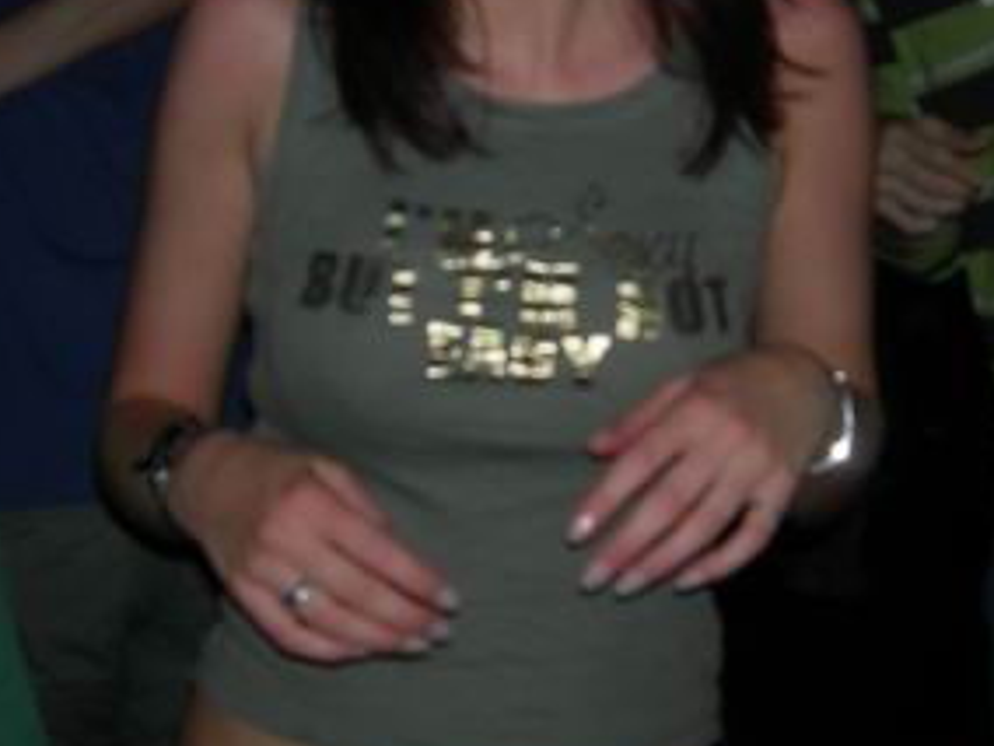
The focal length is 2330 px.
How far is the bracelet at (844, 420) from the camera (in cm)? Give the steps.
Edges: (845, 373), (823, 478)
Actual size ≈ 5.4 cm
Size in pixels = √((845 - 823)² + (478 - 373)²) = 107 px
Distance = focal length × actual size / size in pixels = 2330 × 5.4 / 107 = 117.6 cm
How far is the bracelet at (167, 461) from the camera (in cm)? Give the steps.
Edges: (197, 417), (157, 522)
Actual size ≈ 5.7 cm
Size in pixels = √((197 - 157)² + (522 - 417)²) = 112 px
Distance = focal length × actual size / size in pixels = 2330 × 5.7 / 112 = 118.6 cm
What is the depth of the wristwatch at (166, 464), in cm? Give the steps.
Edges: (198, 418), (158, 523)
Actual size ≈ 5.7 cm
Size in pixels = √((198 - 158)² + (523 - 418)²) = 112 px
Distance = focal length × actual size / size in pixels = 2330 × 5.7 / 112 = 118.6 cm
